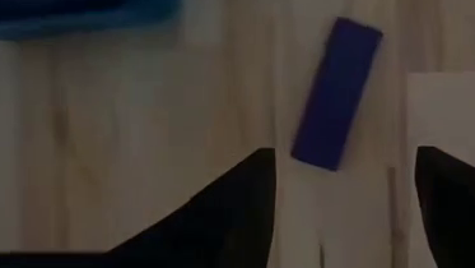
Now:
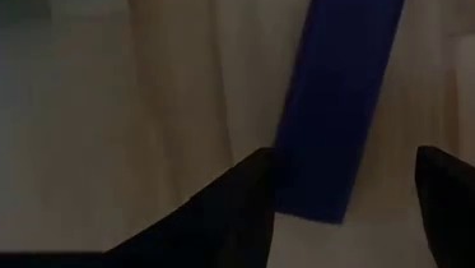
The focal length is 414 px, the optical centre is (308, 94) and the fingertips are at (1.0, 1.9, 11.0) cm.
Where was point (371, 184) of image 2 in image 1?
[354, 151]
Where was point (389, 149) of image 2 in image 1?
[365, 133]
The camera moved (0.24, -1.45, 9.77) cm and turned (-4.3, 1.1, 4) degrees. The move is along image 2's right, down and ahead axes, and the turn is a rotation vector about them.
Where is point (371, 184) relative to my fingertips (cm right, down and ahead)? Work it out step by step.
Match in image 1: (354, 151)
Lens distortion: small
With the camera's turn undone = (354, 151) rotated by (4.3, -1.1, -4) degrees = (348, 117)
Disparity in y = 117 - 184 = -67 px
Pixels from centre = 117 - 94 = 23 px
Depth = (focal length · move down - pixels from centre · move ahead) / disparity = (414 · (-1.45) - 23 · 9.77) / (-67) = (-600.3 - 224.71) / (-67) = -825.01 / (-67) = 12.3 cm
Right of the camera = (x - centre x) · depth / focal length = (371 - 308) · 12.3 / 414 = 1.9 cm
Down from the camera = (y - centre y) · depth / focal length = (184 - 94) · 12.3 / 414 = 2.7 cm
Offset = (right, down, depth) - fingertips = (1.9, 2.7, 12.3) - (1.0, 1.9, 11.0) = (0.9, 0.8, 1.3) cm
Between the fingers? maybe
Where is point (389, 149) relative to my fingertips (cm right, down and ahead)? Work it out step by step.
Match in image 1: (365, 133)
Lens distortion: small
With the camera's turn undone = (365, 133) rotated by (4.3, -1.1, -4) degrees = (358, 98)
Disparity in y = 98 - 149 = -51 px
Pixels from centre = 98 - 94 = 4 px
Depth = (focal length · move down - pixels from centre · move ahead) / disparity = (414 · (-1.45) - 4 · 9.77) / (-51) = (-600.3 - 39.08) / (-51) = -639.38 / (-51) = 12.5 cm
Right of the camera = (x - centre x) · depth / focal length = (389 - 308) · 12.5 / 414 = 2.4 cm
Down from the camera = (y - centre y) · depth / focal length = (149 - 94) · 12.5 / 414 = 1.7 cm
Offset = (right, down, depth) - fingertips = (2.4, 1.7, 12.5) - (1.0, 1.9, 11.0) = (1.4, -0.2, 1.5) cm
Between the fingers? no
